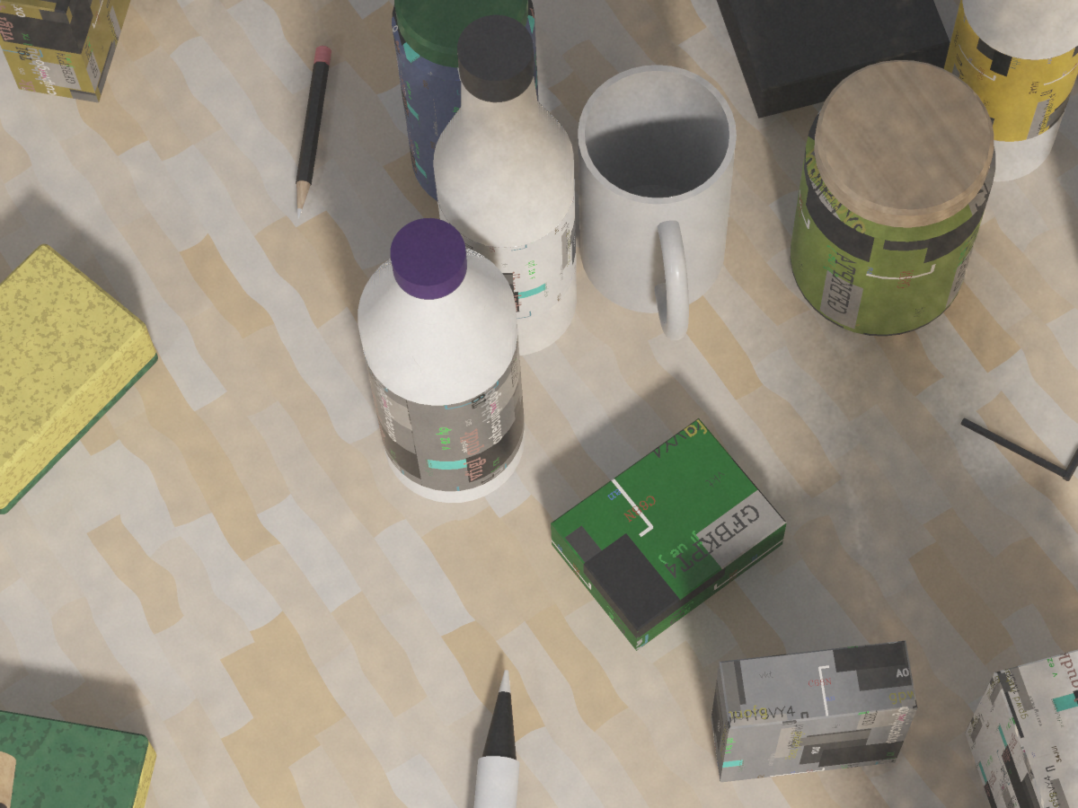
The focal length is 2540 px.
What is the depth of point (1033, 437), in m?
1.18
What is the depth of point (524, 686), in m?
1.14
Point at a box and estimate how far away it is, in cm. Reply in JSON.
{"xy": [812, 710], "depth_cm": 103.9}
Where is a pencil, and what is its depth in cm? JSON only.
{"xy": [312, 124], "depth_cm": 124.2}
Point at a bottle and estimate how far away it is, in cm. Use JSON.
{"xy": [511, 178], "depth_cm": 105.4}
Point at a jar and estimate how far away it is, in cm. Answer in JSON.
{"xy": [891, 197], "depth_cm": 108.8}
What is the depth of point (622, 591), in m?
1.12
